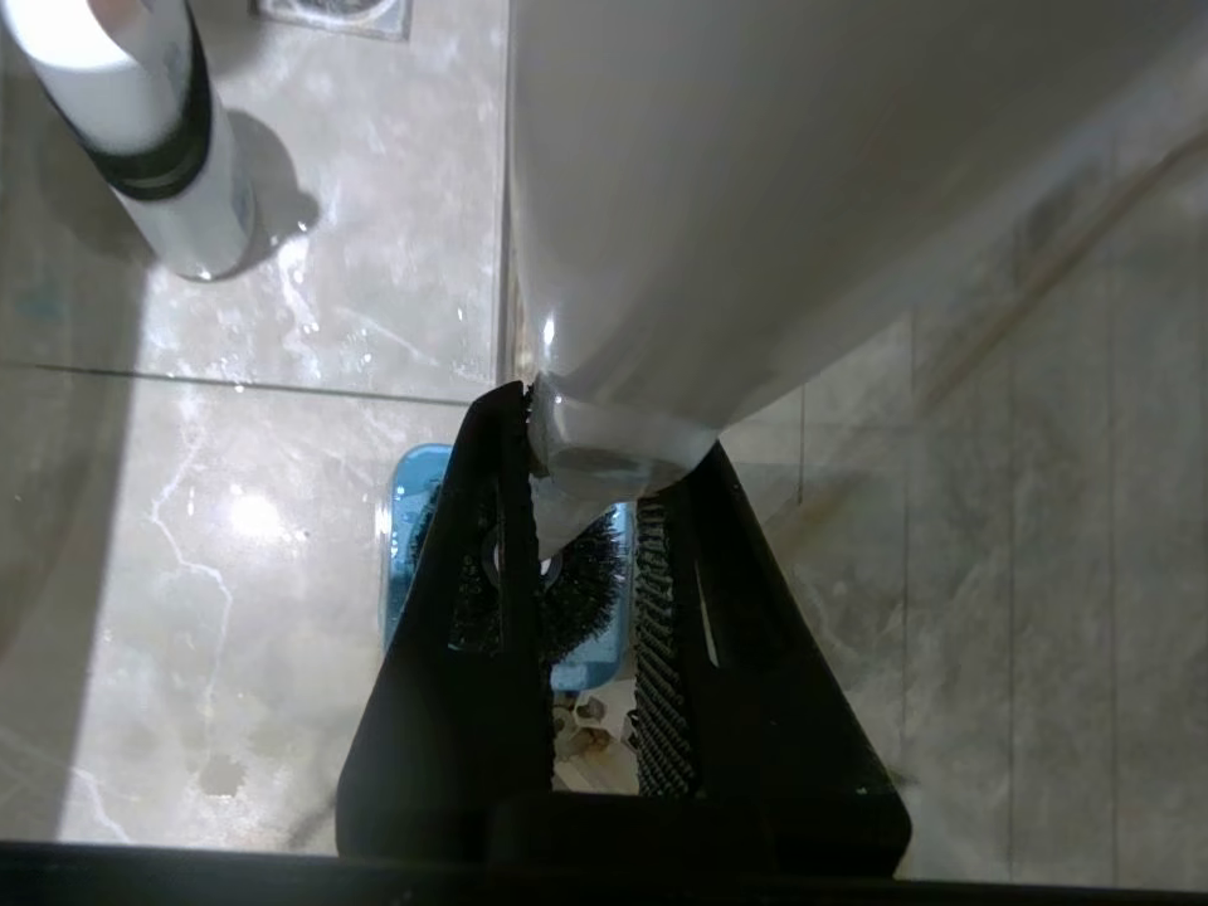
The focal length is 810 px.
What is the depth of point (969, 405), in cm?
57.4
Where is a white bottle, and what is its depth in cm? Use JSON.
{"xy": [115, 48], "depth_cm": 27.3}
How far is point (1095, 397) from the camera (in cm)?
59.1
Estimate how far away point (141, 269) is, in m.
0.502
